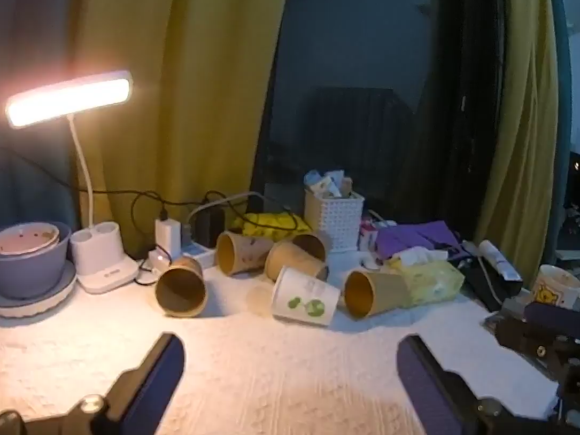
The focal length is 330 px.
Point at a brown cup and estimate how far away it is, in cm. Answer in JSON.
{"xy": [375, 292], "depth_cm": 42.6}
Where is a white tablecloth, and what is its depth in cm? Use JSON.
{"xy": [280, 422], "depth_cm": 28.5}
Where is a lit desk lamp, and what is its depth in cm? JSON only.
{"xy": [68, 99], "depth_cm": 27.1}
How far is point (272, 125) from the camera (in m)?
0.72
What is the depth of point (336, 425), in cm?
28.5
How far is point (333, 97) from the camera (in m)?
0.80
